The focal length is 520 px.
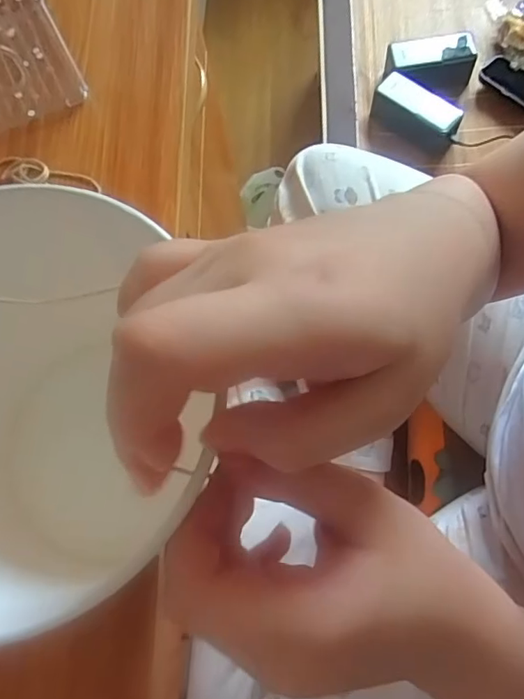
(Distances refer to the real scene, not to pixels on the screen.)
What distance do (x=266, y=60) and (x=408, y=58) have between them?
63.7cm

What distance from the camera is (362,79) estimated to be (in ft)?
2.627

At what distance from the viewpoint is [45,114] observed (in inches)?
15.92

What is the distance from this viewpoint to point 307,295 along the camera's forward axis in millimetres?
134

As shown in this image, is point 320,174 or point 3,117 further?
point 320,174

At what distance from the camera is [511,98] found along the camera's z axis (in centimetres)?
75.8

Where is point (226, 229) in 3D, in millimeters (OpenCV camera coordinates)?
(-62, -213, 943)

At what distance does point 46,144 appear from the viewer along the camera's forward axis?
1.290 ft

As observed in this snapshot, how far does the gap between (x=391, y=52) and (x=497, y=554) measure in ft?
2.316

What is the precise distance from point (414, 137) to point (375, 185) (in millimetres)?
293

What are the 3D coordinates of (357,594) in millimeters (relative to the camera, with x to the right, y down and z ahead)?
(31, 80, 165)

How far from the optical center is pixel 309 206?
0.538 meters

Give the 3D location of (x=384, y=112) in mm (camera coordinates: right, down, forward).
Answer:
(184, -350, 768)

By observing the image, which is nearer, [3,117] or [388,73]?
[3,117]

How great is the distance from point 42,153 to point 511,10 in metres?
0.749

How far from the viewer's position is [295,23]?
128.5 cm

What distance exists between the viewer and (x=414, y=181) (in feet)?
1.791

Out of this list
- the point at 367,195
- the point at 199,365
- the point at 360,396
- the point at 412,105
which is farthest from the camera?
the point at 412,105

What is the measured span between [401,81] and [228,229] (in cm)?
37.3

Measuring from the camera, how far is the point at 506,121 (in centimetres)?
75.0

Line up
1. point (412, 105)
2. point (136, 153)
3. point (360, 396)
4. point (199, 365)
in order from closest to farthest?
point (199, 365) → point (360, 396) → point (136, 153) → point (412, 105)

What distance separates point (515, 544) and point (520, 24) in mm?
745
